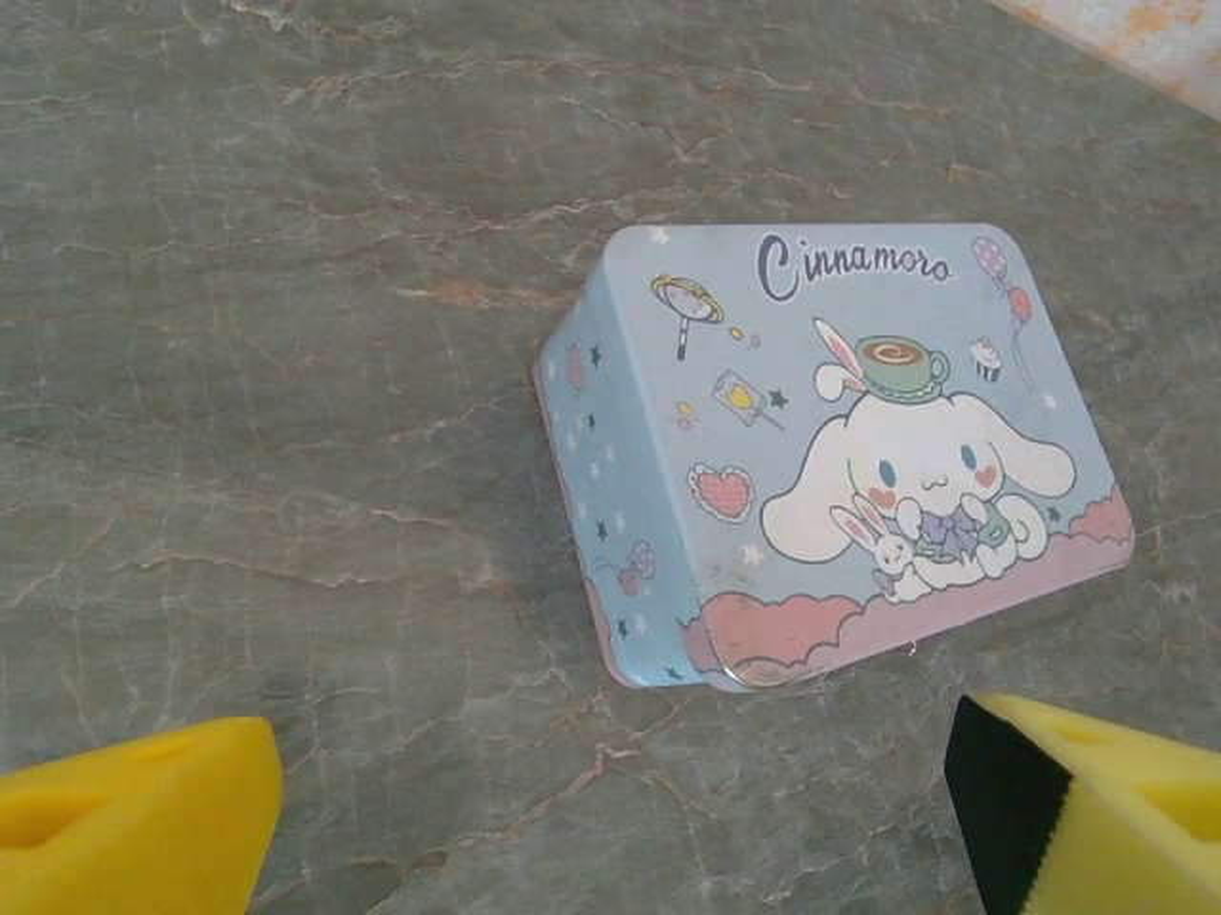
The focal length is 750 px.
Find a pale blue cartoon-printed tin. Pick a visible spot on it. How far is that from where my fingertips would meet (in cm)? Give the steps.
Where the fingertips would meet: at (610, 736), depth ≈ 9.4 cm
Pale blue cartoon-printed tin: at (828, 448), depth ≈ 21.1 cm
Forward = object depth − fingertip depth = 21.1 − 9.4 = 11.7 cm
Right of the fingertips ≈ 6.3 cm
Down from the fingertips ≈ -3.8 cm
Total distance = √(forward² + right² + down²) = √(11.7² + 6.3² + (-3.8)²) = 13.8 cm
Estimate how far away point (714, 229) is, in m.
0.219
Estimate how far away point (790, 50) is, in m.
0.382
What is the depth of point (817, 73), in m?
0.385
